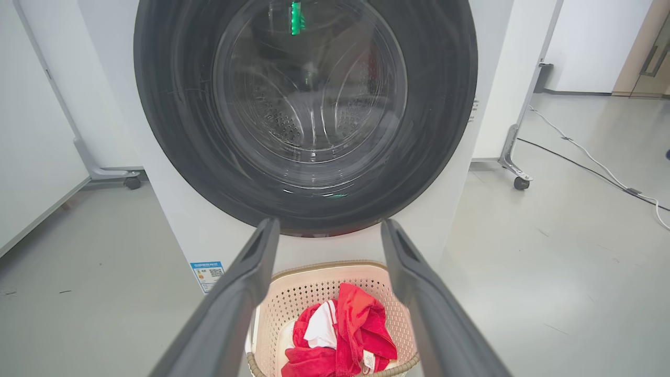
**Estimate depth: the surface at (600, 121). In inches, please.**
74.8 inches

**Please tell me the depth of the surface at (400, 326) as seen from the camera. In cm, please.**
47.6 centimeters

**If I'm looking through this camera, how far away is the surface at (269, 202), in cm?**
43.7 centimeters

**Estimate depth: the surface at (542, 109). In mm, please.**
2163 millimeters

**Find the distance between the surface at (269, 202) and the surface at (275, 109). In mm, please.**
156 millimeters

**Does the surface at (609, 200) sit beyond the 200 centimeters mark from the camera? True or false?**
False

